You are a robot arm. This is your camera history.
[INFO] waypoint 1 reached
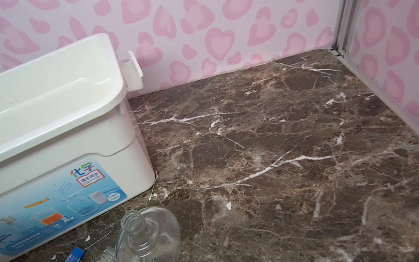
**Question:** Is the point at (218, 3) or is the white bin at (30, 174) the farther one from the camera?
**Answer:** the point at (218, 3)

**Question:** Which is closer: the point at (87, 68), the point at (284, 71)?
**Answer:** the point at (87, 68)

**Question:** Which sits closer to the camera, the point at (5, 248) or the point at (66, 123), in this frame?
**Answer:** the point at (66, 123)

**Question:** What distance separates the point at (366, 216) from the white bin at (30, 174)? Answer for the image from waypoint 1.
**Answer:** around 39.7 cm

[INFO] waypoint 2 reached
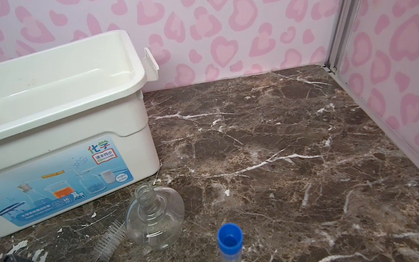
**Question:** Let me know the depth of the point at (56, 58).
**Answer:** around 40.7 cm

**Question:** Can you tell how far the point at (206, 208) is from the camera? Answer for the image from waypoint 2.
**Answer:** around 32.5 cm

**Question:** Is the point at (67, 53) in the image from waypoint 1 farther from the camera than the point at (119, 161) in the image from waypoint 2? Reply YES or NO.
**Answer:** YES

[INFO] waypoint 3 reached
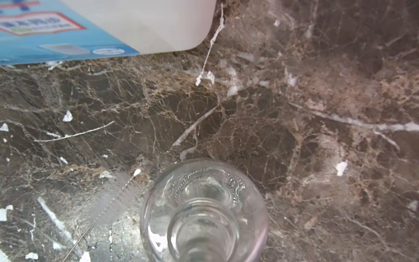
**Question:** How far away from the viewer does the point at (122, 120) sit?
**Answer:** around 17.0 cm

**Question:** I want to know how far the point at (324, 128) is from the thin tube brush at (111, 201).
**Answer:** around 17.8 cm

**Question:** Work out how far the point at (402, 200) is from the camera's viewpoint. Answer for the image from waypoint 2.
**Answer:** around 30.1 cm

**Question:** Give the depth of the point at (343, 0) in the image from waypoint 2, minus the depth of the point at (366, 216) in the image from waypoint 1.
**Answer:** 28.2 cm

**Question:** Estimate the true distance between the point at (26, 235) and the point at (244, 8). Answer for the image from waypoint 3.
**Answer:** around 24.5 cm

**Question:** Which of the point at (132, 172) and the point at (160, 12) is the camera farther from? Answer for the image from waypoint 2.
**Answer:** the point at (160, 12)

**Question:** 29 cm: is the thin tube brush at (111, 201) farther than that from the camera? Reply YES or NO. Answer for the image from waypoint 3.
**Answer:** NO

